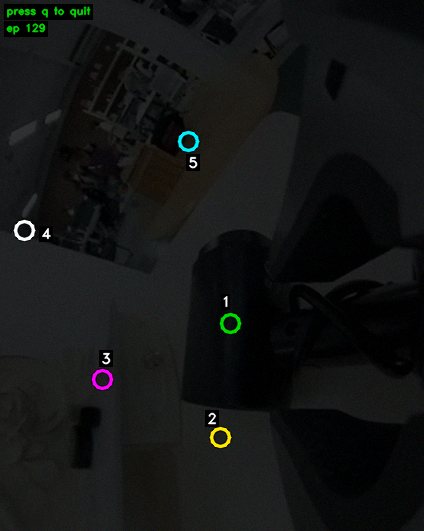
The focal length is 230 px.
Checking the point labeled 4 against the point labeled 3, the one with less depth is the point labeled 3.
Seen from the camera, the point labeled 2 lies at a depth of 17 centimeters.
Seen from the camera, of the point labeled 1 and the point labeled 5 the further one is the point labeled 5.
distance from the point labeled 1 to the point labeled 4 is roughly 499 centimeters
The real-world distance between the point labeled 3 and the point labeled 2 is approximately 13 centimeters.
